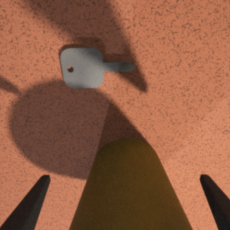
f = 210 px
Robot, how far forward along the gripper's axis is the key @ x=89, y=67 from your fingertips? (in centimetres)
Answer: 5.0 centimetres
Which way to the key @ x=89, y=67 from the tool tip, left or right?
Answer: Left
